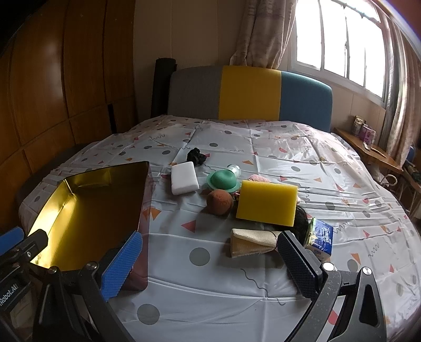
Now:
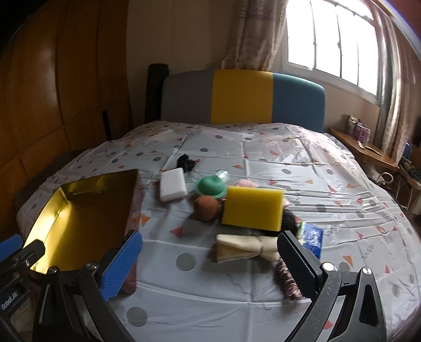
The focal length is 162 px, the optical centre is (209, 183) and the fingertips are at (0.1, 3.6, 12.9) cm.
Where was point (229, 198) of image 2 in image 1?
[243, 193]
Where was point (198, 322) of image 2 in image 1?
[212, 319]
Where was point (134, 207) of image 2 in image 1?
[144, 199]
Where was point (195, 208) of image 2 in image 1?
[207, 202]
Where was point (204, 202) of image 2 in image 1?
[218, 196]
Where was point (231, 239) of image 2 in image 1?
[246, 234]
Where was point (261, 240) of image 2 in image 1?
[276, 235]
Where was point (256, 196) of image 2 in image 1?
[270, 192]
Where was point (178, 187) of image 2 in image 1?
[189, 180]
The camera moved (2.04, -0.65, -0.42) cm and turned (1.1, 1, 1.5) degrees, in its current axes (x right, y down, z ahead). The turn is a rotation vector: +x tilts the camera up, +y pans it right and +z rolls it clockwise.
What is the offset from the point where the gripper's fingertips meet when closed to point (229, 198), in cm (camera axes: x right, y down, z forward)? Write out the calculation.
Match in image 1: (243, 193)
Lens distortion: too large to triangulate
Estimated depth ≈ 28.1 cm
Right of the camera = (x - centre x) * depth / focal length = (229 - 209) * 28.1 / 162 = 3.5 cm
Down from the camera = (y - centre y) * depth / focal length = (198 - 183) * 28.1 / 162 = 2.6 cm
Offset = (right, down, depth) - fingertips = (3.5, 2.6, 28.1) - (0.1, 3.6, 12.9) = (3.4, -1.0, 15.2) cm
Between the fingers? no
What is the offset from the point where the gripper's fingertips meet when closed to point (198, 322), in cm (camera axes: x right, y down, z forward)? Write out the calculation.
Match in image 1: (212, 319)
Lens distortion: too large to triangulate
Estimated depth ≈ 14.9 cm
Right of the camera ≈ -1.4 cm
Down from the camera ≈ 17.7 cm
Offset = (right, down, depth) - fingertips = (-1.4, 17.7, 14.9) - (0.1, 3.6, 12.9) = (-1.5, 14.1, 2.0) cm
Between the fingers? no
